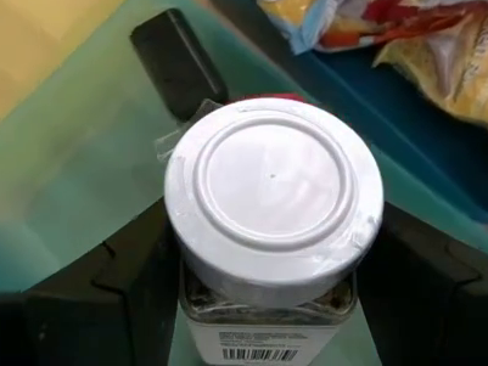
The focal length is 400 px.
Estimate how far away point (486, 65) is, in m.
0.210
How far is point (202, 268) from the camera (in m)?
0.076
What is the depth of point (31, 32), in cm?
31.5
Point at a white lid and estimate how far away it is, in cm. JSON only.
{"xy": [274, 189], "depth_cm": 7.7}
